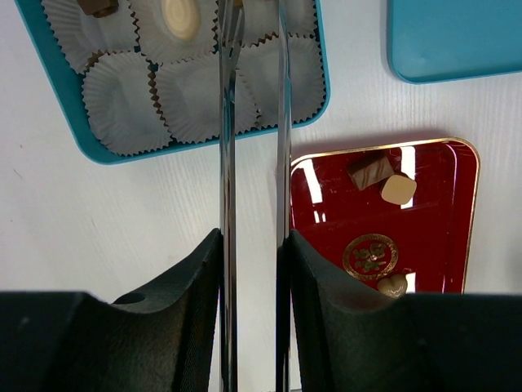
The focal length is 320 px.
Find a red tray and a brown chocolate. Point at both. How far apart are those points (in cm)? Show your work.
Red tray: at (418, 238), depth: about 31.0 cm
Brown chocolate: at (372, 169), depth: about 27.1 cm
Difference across the image: about 8.7 cm
Depth difference = 31.0 - 27.1 = 3.9 cm
Distance = sqrt(difference across the image^2 + depth difference^2) = sqrt(8.7^2 + 3.9^2) = 9.5 cm
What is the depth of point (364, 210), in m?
0.301
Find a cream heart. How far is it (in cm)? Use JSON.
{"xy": [392, 286], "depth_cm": 32.1}
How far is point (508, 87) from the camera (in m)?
0.255
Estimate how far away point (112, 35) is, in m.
0.248
